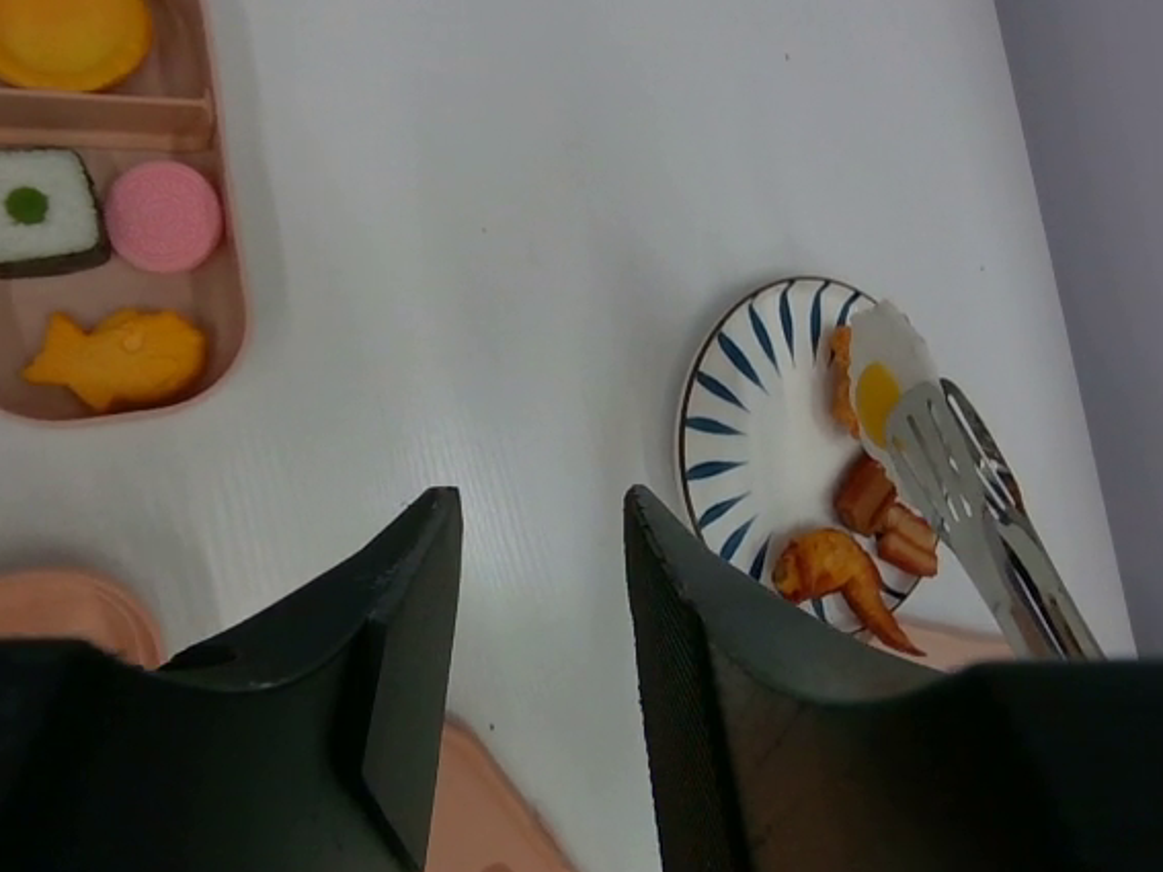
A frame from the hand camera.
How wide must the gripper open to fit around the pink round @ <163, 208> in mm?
Roughly 43 mm
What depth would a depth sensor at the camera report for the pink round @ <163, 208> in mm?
Roughly 307 mm
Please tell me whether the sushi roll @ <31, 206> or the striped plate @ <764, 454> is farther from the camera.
The striped plate
